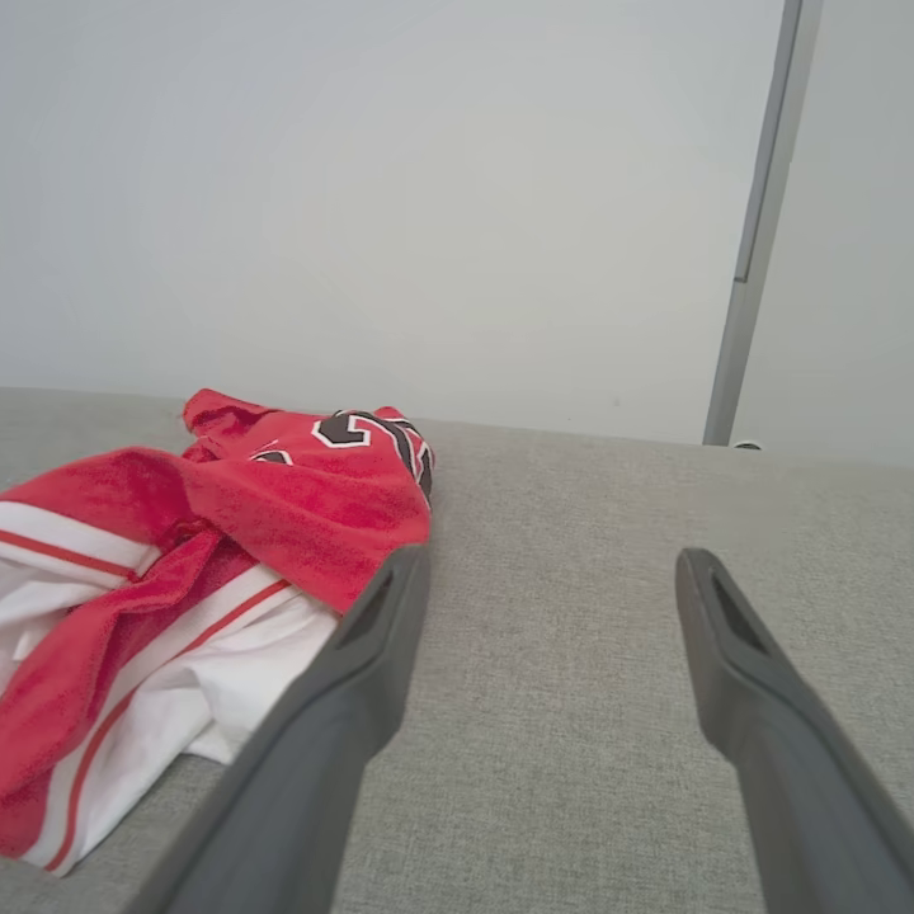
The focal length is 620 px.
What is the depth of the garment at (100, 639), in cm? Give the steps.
True size: about 10.7 cm
Edges: (1, 492), (177, 754)
Size in pixels = sqrt((177 - 1)^2 + (754 - 492)^2) = 316 px
Depth = focal length * true size / size in pixels = 620 * 10.7 / 316 = 21.0 cm
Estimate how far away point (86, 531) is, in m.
0.210
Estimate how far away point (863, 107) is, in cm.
56.7
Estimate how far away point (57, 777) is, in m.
0.188
